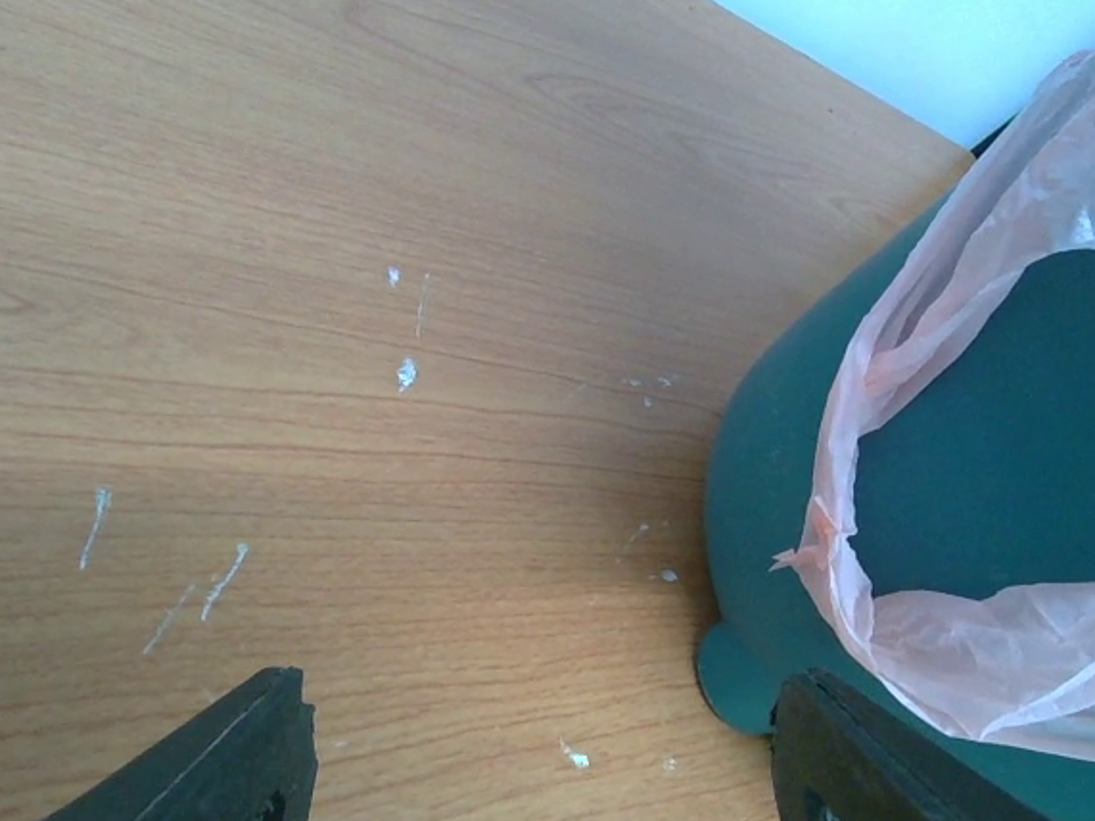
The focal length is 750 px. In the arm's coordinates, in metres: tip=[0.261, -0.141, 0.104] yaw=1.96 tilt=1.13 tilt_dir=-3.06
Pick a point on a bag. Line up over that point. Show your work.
Bag: pixel (1042, 664)
Spot straight below the gripper: (310, 818)
Gap right in the picture: about 0.095 m
Gap up in the picture: about 0.019 m
Picture right, in the arm's axes = (cos(yaw), sin(yaw)) = (cos(1.96), sin(1.96)) = (-0.379, 0.925)
Picture up, in the arm's axes = (-sin(yaw), cos(yaw)) = (-0.925, -0.379)
Move = gap right * picture right + gap up * picture up = 0.095 * (-0.379, 0.925) + 0.019 * (-0.925, -0.379) = (-0.054, 0.081) m
New position = tip + move = (0.261, -0.141) + (-0.054, 0.081) = (0.207, -0.060) m
Distance to move = sqrt((-0.054)^2 + 0.081^2) = 0.097 m
Lined up before the move (within 0.02 m)? 0.097 >= 0.02, so no
